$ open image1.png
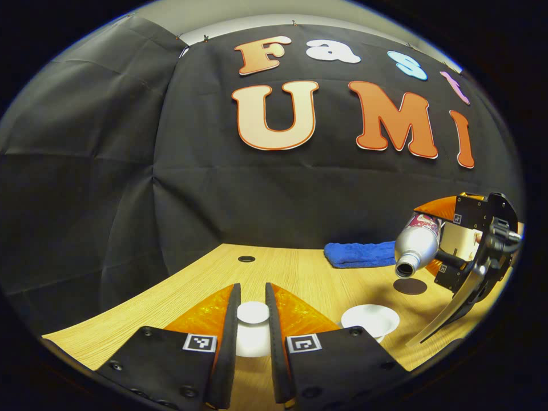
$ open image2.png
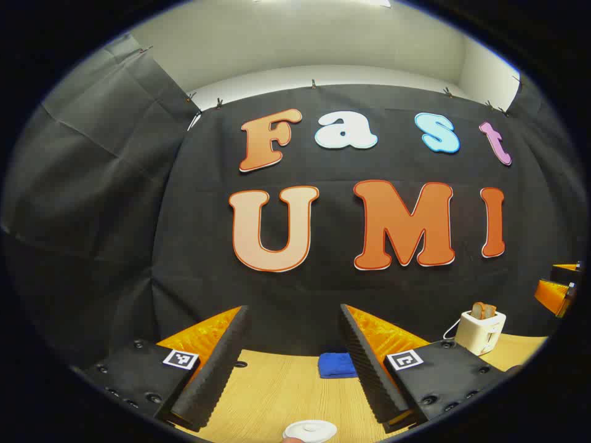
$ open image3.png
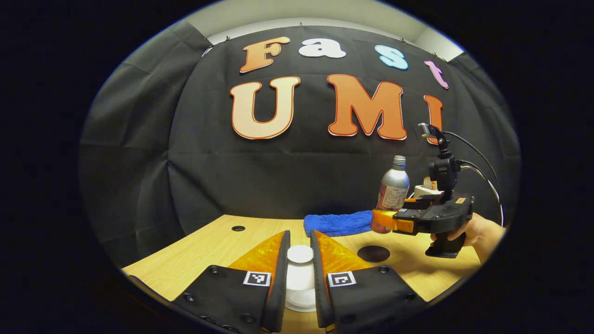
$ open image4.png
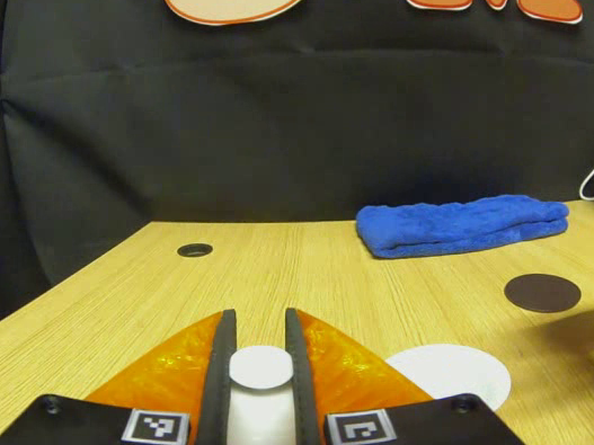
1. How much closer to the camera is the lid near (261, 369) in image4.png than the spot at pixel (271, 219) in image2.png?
56.2 cm.
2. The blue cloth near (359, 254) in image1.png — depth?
52.4 cm.
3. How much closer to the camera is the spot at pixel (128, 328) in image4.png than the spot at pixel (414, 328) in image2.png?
15.3 cm.
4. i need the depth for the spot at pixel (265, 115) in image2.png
80.3 cm.
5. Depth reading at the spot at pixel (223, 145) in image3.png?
60.7 cm.
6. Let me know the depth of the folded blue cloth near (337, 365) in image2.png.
45.9 cm.
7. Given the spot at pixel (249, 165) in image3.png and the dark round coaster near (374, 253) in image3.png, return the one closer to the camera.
The dark round coaster near (374, 253) in image3.png.
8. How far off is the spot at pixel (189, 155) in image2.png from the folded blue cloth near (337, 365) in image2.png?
111.0 cm.
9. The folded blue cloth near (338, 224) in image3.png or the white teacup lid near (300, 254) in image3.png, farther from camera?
The folded blue cloth.
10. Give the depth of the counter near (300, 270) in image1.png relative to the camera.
49.2 cm.
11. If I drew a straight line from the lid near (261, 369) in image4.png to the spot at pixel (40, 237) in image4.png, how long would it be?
70.5 cm.
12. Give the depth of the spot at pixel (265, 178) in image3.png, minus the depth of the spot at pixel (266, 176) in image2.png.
-9.4 cm.
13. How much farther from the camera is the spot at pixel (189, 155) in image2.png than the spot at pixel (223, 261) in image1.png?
23.5 cm.
